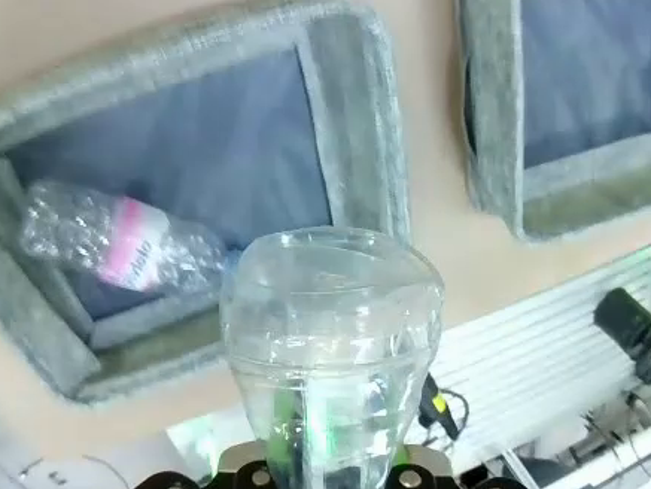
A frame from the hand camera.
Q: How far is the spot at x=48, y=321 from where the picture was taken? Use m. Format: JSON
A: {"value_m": 0.350}
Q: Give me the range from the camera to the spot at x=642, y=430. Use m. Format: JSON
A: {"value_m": 0.974}
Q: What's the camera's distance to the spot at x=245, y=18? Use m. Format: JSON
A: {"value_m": 0.281}
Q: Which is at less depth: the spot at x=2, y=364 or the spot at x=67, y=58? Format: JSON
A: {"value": "spot at x=67, y=58"}
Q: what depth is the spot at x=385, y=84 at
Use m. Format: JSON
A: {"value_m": 0.316}
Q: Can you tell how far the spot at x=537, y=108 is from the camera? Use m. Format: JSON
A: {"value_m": 0.435}
